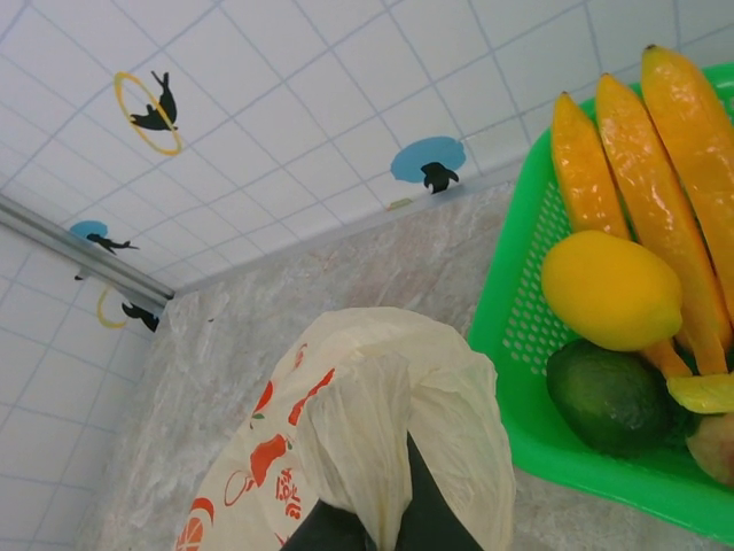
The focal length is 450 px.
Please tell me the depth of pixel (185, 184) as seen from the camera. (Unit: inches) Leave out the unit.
23.1

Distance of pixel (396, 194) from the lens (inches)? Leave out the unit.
22.1

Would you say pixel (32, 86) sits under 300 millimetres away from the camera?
No.

